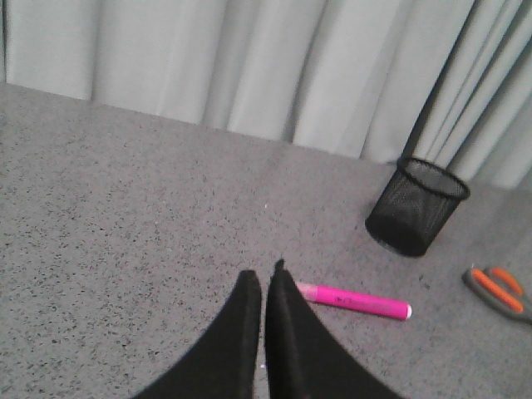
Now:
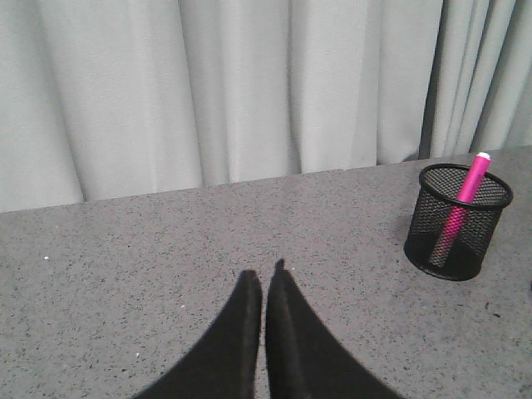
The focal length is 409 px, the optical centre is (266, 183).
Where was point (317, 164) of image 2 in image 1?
[308, 138]
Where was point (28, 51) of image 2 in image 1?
out of view
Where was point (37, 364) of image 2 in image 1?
[25, 202]
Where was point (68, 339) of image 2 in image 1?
[57, 193]
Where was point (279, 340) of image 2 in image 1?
on the gripper
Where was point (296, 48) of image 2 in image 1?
[322, 27]
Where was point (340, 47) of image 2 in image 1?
[360, 37]
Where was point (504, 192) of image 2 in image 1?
[462, 189]
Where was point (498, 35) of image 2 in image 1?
[495, 76]
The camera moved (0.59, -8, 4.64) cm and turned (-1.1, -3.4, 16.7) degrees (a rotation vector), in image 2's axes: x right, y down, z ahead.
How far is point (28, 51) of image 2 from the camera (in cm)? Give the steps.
In image 1: out of view, so can't triangulate
Estimated depth ~ 45.3 cm
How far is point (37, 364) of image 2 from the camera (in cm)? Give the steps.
In image 1: (25, 202)
Lens distortion: small
Corrected for the turn = (25, 202) rotated by (1.1, 3.4, -16.7) degrees = (71, 256)
Parallax in y = 256 - 364 = -108 px
Pixels from centre = 256 - 183 = 73 px
Depth = (focal length * move down - pixels from centre * move ahead) / parallax = (409 * (-8) - 73 * 4.64) / (-108) = (-3272 - 338.72) / (-108) = -3610.72 / (-108) = 33.4 cm
